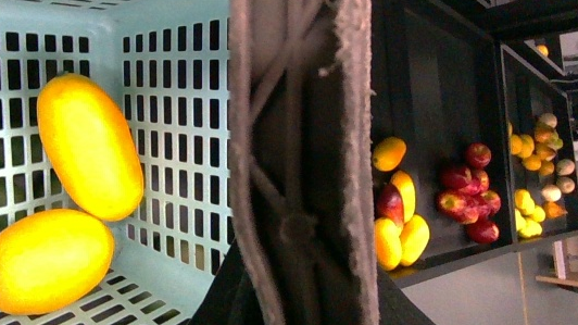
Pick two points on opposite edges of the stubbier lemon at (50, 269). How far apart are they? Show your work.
Physical span ≈ 6.5 cm
Endpoints: (19, 220), (72, 303)
Apparent span = √((72 − 19)² + (303 − 220)²) = 98 px
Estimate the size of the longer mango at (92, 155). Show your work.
Physical span ≈ 11.0 cm
Endpoints: (61, 76), (119, 220)
Apparent span = √((119 − 61)² + (220 − 76)²) = 155 px
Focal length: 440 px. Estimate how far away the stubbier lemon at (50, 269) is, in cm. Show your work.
Depth = focal length × physical span ÷ apparent span = 440 × 6.5 ÷ 98 = 29.2 cm
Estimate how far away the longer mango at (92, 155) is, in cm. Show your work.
Depth = focal length × physical span ÷ apparent span = 440 × 11.0 ÷ 155 = 31.2 cm
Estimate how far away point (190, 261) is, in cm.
31.5
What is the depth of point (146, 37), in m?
0.34
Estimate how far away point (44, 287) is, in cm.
27.3
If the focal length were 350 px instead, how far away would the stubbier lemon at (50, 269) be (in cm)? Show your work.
Depth = focal length × physical span ÷ apparent span = 350 × 6.5 ÷ 98 = 23.2 cm
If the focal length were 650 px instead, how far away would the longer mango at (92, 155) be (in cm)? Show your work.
Depth = focal length × physical span ÷ apparent span = 650 × 11.0 ÷ 155 = 46.1 cm
